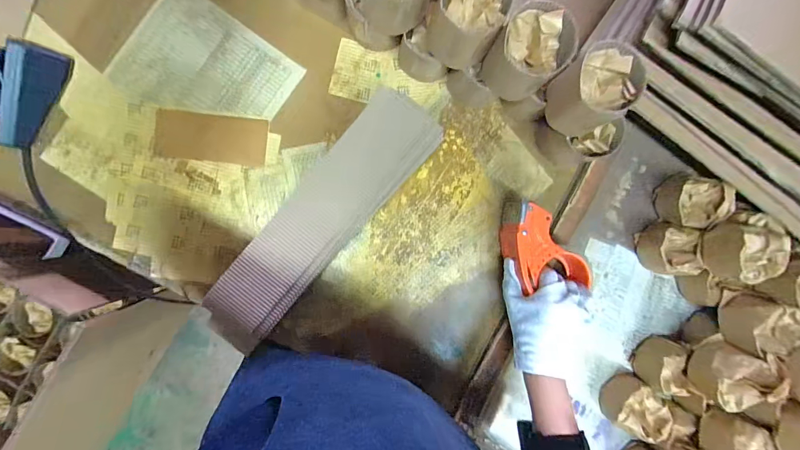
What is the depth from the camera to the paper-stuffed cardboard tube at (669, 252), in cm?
50.8
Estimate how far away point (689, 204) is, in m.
0.481
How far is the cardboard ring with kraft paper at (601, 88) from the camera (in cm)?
41.9
